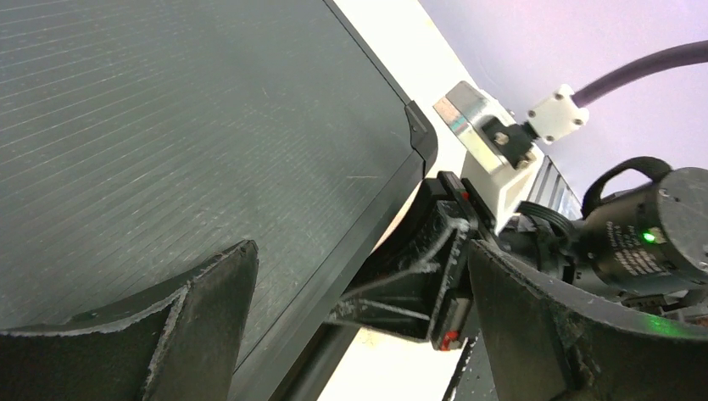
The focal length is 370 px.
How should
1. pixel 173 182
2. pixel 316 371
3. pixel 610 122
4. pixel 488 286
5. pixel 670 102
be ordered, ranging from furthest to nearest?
pixel 610 122 > pixel 670 102 > pixel 316 371 > pixel 173 182 > pixel 488 286

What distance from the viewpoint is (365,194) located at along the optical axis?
20.3 cm

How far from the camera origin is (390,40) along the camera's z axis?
1.528ft

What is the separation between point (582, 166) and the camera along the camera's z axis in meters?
0.682

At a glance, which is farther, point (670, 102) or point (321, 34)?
point (670, 102)

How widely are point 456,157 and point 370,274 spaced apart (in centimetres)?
28.3

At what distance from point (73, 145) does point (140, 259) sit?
0.151 feet

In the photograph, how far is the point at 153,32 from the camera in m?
0.162

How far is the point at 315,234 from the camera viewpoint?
0.173 metres

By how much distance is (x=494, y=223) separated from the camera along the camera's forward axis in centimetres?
19.4

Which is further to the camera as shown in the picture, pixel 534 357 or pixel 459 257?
pixel 459 257

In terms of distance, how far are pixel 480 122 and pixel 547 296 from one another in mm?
110

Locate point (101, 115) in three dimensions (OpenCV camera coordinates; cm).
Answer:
(-9.4, -3.2, 13.7)

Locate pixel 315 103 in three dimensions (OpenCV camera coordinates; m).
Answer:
(-0.021, -0.055, 0.207)

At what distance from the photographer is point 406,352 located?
307mm

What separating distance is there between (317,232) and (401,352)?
0.590 feet

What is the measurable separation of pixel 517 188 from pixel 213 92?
158 mm

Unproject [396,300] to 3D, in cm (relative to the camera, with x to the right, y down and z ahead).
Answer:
(2.7, 6.4, 23.5)

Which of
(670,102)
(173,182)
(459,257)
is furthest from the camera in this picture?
(670,102)

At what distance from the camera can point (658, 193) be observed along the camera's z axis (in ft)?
0.556

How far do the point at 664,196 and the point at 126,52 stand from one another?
24.8cm

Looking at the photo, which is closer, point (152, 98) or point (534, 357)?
point (534, 357)

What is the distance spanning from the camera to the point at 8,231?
0.360 ft
